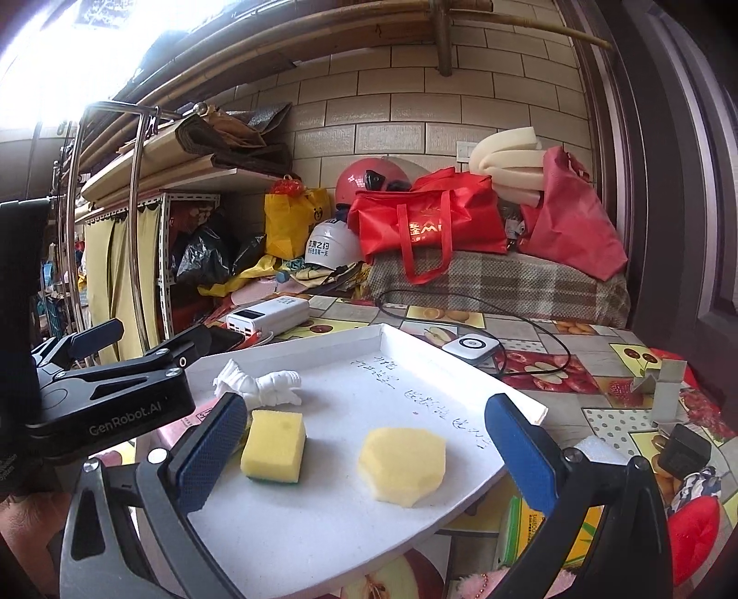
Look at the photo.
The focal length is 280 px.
> Measured from the camera, is the spot at (217, 444) farther than the spot at (482, 464)? Write 1 for yes and 0 for no.
0
> how far between the spot at (258, 480) and the spot at (217, 444)
In cm, please.
12.2
> distance from camera to the spot at (552, 377), in cm?
32.2
> Camera distance of the spot at (434, 139), in cm?
87.6
> Tell me the distance between the spot at (552, 377) and the spot at (250, 492). In cm, please.
37.6
